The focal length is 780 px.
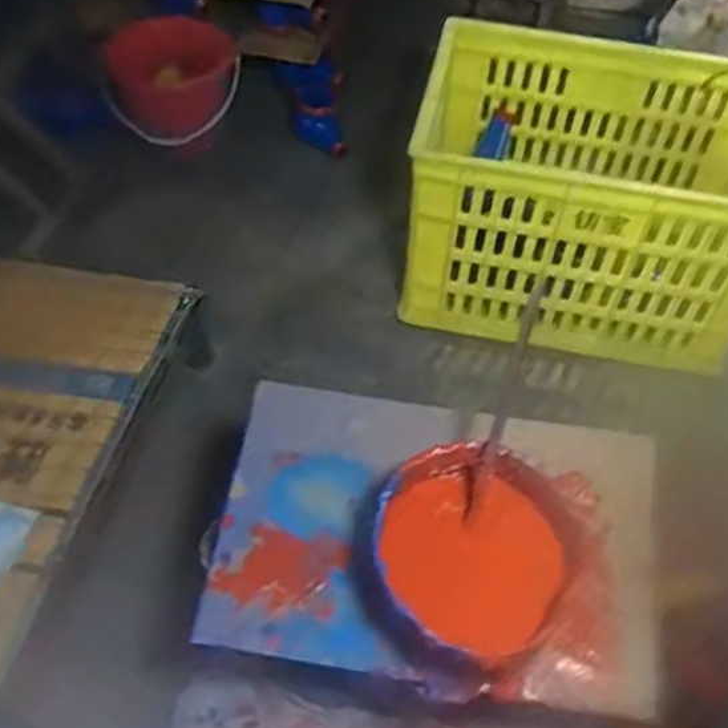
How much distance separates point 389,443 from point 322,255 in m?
0.733

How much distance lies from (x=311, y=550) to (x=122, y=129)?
3.120ft

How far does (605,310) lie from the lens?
1.097m

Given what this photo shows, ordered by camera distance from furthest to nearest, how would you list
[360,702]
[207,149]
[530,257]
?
[207,149], [530,257], [360,702]

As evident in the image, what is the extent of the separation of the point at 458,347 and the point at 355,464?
0.509 metres

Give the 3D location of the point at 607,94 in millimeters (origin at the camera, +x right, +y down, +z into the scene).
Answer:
(363, -399, 1178)

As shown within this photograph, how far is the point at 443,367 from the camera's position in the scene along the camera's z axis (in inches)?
44.60

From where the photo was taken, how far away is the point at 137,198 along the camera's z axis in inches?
53.90

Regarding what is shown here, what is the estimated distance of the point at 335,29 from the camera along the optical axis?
1438 millimetres

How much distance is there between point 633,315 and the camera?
1093 millimetres

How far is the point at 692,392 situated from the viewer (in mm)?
1116

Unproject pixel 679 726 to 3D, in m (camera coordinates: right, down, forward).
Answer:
(0.349, 0.401, 0.836)

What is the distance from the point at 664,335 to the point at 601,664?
610 millimetres

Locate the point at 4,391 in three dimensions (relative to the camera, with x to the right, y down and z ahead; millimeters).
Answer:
(-427, 33, 943)

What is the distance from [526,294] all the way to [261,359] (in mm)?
393

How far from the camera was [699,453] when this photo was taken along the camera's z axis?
103.7cm

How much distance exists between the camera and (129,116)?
1339 millimetres

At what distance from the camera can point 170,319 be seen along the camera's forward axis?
100.9 cm

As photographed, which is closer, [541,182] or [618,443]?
[618,443]

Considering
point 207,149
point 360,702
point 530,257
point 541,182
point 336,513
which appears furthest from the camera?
point 207,149

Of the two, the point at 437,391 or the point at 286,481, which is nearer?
the point at 286,481

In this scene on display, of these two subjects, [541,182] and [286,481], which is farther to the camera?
[541,182]

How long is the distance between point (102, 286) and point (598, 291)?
2.194 ft
